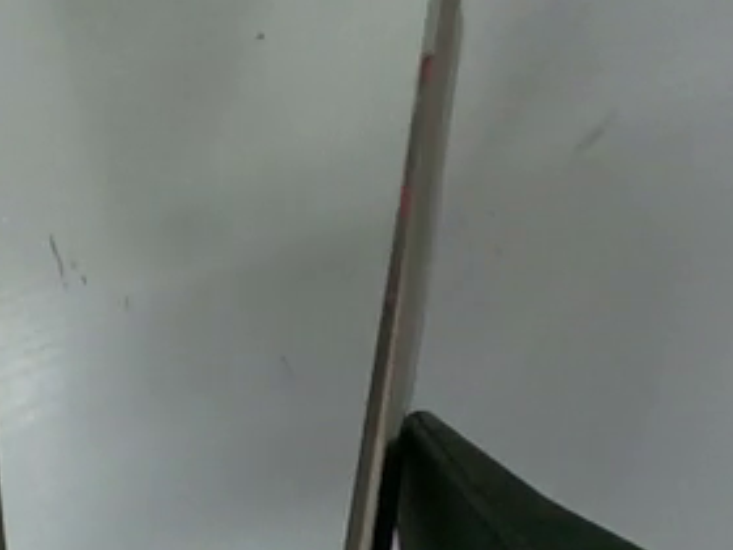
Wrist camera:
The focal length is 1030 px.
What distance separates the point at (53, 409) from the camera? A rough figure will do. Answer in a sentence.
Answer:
It's about 9 inches away.
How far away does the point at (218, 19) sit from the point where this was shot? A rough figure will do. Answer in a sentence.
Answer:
That's 9 inches.
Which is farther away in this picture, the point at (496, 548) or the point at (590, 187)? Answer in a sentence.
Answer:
The point at (590, 187) is further.
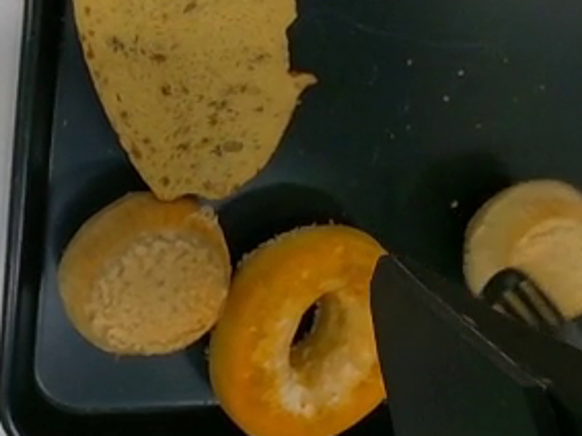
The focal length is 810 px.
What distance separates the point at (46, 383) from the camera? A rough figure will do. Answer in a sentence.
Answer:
It's about 13 inches away.
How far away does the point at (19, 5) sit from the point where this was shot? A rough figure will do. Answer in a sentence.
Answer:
That's 11 inches.
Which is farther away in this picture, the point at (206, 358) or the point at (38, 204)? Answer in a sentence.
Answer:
The point at (206, 358) is further.
